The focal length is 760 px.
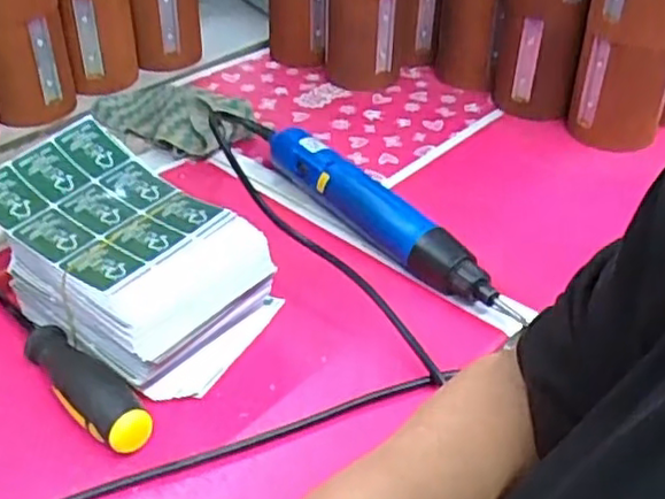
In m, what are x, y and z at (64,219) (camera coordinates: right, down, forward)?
(-0.169, -0.019, 0.476)

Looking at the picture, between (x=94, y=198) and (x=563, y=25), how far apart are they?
1.544ft

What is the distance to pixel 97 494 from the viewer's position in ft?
1.326

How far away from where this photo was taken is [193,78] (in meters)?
0.780

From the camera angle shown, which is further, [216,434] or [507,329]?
[507,329]

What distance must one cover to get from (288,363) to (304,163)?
0.186 m

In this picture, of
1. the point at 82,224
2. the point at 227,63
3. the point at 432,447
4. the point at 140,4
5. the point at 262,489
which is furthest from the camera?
the point at 227,63

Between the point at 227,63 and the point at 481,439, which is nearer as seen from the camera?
the point at 481,439

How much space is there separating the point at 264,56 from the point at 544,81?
297mm

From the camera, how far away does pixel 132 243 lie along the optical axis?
461mm

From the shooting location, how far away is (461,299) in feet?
1.684

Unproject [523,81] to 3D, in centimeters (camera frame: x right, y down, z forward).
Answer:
(17.7, -15.6, 70.7)

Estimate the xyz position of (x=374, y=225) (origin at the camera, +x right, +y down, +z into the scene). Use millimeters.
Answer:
(31, -17, 554)

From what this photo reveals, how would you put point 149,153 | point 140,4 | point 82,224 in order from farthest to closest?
point 140,4 → point 149,153 → point 82,224

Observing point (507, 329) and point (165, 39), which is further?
point (165, 39)

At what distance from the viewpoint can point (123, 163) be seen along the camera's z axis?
515mm

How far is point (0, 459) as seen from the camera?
42.3 cm

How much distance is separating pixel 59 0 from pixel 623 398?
62.2 cm

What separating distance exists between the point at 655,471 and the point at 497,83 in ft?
2.277

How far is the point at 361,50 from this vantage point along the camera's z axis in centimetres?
77.6

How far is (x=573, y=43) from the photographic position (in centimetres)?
74.8

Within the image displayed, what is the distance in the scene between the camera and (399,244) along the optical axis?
0.540 m

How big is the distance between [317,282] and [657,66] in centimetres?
36.6
